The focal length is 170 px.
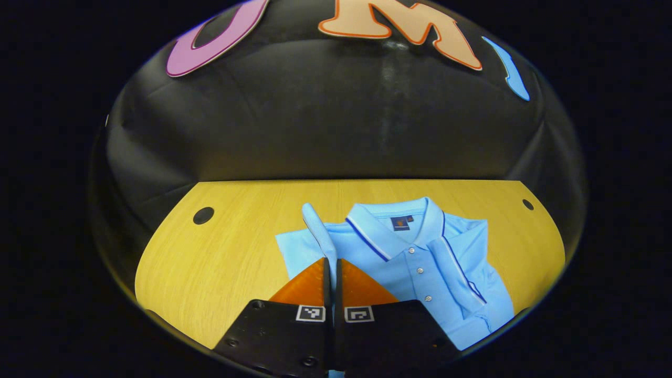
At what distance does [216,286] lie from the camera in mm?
140

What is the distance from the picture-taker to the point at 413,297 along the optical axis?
0.138 metres

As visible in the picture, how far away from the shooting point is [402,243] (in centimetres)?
20.5

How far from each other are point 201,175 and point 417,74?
513mm

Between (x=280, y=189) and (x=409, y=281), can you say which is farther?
(x=280, y=189)

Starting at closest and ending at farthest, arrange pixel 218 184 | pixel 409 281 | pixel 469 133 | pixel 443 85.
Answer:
pixel 409 281, pixel 443 85, pixel 469 133, pixel 218 184

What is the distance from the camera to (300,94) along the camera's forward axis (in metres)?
0.212

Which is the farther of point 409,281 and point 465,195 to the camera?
point 465,195

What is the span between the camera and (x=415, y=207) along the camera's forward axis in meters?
0.265

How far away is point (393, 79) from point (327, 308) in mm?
305

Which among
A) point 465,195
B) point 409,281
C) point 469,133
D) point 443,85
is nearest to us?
point 409,281

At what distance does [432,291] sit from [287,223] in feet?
0.749

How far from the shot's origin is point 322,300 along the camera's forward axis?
0.075 metres

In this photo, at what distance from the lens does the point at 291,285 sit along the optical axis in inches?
3.50

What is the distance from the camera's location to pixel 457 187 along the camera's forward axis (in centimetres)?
30.7

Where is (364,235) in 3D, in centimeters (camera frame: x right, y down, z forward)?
(4.1, 7.1, 22.6)

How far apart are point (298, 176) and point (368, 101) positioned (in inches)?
8.29

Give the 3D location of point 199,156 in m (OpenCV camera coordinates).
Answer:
(-0.304, -0.088, 0.276)

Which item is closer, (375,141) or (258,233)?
(258,233)

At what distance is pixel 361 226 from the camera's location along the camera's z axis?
0.781 ft

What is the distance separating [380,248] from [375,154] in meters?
0.184

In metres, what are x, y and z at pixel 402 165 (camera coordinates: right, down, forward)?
(0.133, -0.059, 0.312)

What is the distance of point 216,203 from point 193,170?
0.144 meters
